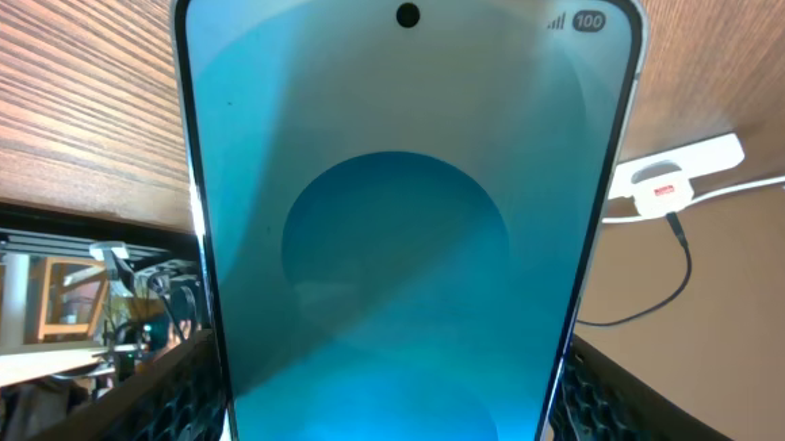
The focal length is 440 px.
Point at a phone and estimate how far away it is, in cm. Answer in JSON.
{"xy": [408, 98], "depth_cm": 6.9}
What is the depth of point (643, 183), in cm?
44.1
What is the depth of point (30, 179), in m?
0.277
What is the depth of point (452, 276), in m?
0.080
